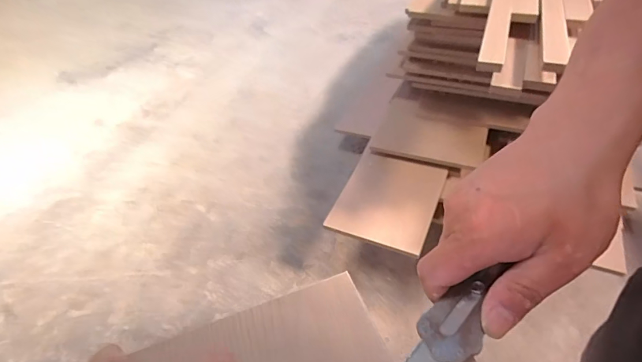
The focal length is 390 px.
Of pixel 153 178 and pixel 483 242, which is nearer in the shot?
pixel 483 242

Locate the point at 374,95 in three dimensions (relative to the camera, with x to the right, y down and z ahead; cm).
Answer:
(25.3, -40.2, 181.1)

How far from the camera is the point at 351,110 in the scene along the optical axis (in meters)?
1.74

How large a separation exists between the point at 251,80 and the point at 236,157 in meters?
0.69

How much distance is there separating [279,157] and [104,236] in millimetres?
750

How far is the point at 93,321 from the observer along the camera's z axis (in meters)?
1.18

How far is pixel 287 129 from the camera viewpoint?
1872 millimetres

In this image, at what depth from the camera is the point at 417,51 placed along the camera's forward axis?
4.280 feet

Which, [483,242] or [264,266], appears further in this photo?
[264,266]

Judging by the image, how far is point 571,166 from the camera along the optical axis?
0.21 metres

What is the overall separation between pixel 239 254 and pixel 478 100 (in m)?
0.97

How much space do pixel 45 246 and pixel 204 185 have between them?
585 millimetres

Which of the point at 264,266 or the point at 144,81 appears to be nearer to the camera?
the point at 264,266

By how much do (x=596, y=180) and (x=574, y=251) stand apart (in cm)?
4.1

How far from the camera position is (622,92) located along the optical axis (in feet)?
0.73

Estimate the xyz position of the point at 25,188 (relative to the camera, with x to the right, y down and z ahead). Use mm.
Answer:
(-1215, 30, 1587)

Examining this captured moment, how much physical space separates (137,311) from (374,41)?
185.8 centimetres

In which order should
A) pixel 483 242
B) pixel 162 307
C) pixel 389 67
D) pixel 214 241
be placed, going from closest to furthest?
pixel 483 242 → pixel 162 307 → pixel 214 241 → pixel 389 67

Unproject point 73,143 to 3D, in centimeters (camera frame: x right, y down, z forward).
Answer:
(-115.4, -17.4, 180.4)

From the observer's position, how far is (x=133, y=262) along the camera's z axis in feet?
4.37

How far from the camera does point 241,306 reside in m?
1.22

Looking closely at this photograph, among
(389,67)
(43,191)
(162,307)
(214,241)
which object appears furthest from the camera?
(389,67)

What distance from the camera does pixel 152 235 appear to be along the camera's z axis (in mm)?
1417
